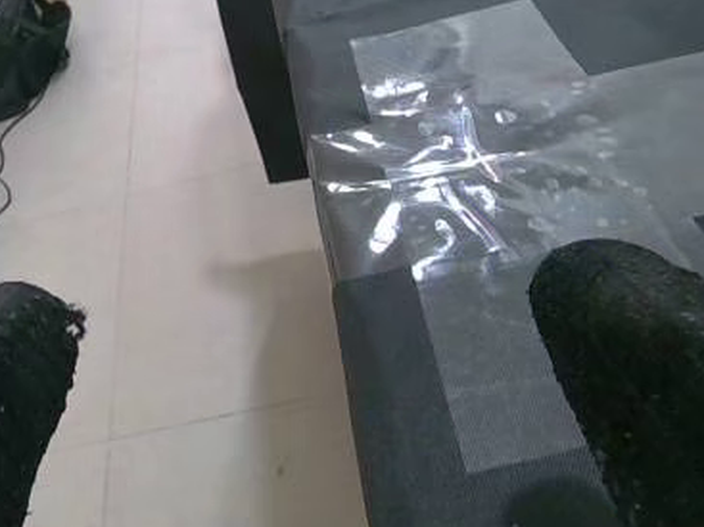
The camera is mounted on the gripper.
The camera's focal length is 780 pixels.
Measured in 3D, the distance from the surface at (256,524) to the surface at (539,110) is 83 centimeters.
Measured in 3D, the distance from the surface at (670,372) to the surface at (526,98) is 15 centimeters.
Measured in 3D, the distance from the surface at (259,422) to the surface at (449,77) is 88 centimeters.
